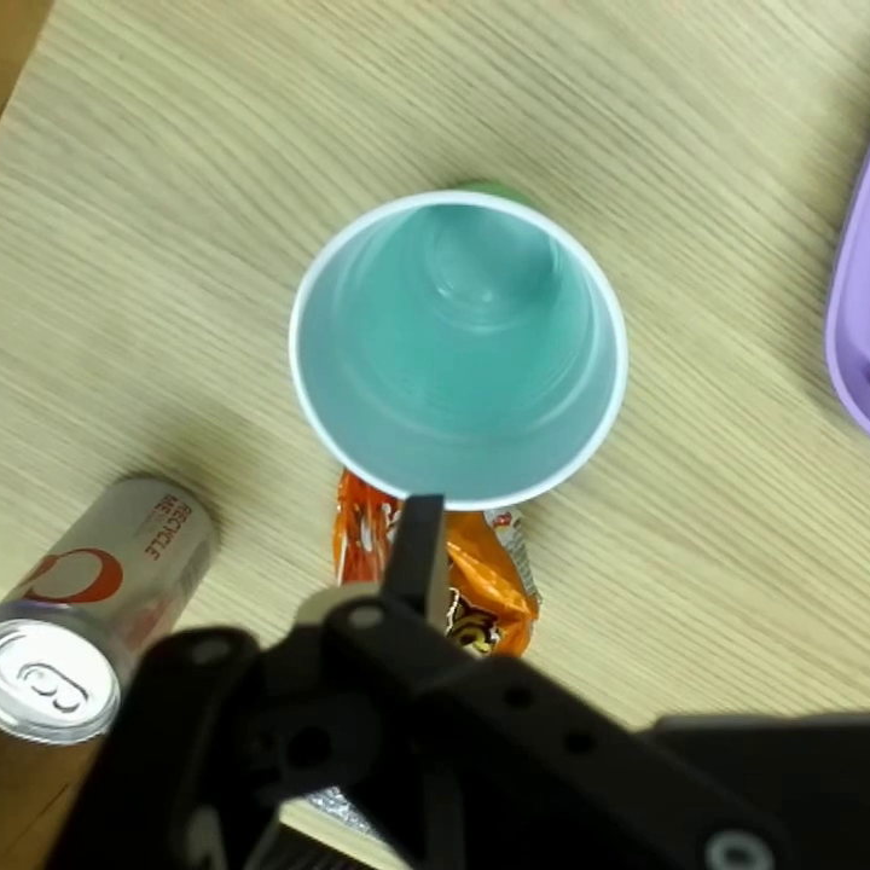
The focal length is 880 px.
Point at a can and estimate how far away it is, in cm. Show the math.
Pixel: (100, 599)
Opposite edges: (8, 732), (167, 482)
Span in pixels = √((167 − 8)² + (732 − 482)²) = 296 px
Physical span ≈ 11.1 cm
Distance = focal length × physical span ÷ span in pixels = 880 × 11.1 ÷ 296 = 33.0 cm
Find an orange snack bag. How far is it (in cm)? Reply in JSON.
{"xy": [492, 612], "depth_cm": 35.1}
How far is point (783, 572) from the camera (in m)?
0.41
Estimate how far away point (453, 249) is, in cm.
34.5
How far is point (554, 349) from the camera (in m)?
0.31
